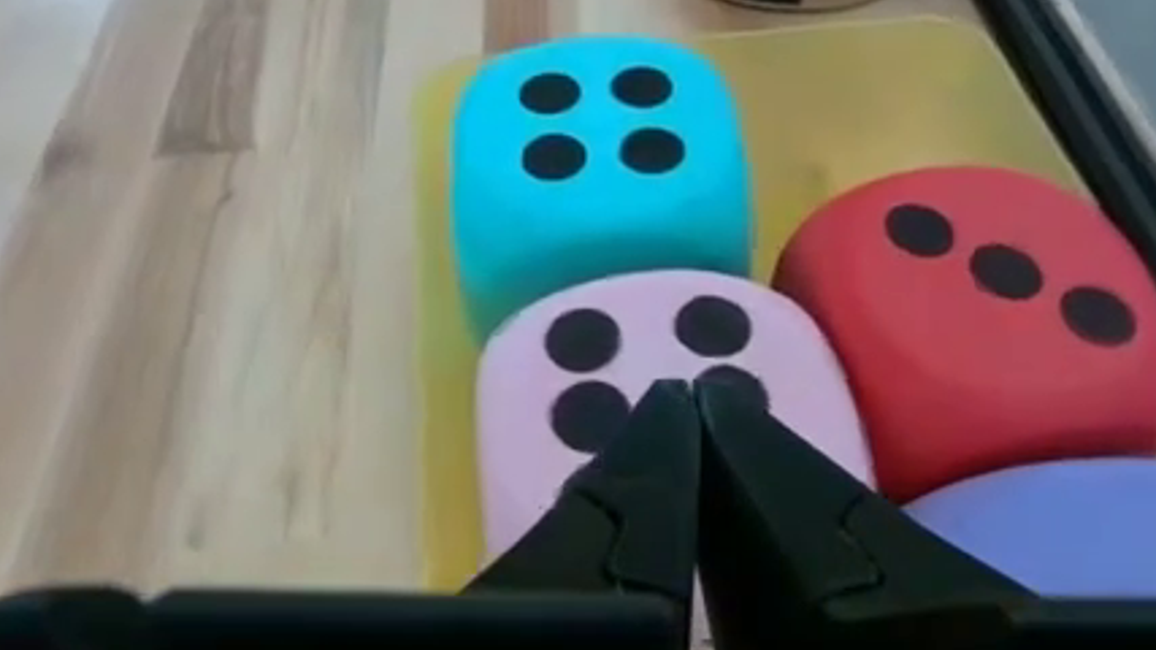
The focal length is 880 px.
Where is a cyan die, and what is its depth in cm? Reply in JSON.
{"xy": [596, 153], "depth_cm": 23.1}
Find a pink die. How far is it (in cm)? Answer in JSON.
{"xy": [634, 329], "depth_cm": 19.8}
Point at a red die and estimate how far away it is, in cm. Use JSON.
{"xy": [965, 274], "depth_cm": 20.6}
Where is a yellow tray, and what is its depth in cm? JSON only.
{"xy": [873, 98], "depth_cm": 36.2}
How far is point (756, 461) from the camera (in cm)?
8.1
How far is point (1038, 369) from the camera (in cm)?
19.0
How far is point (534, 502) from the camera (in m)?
0.176
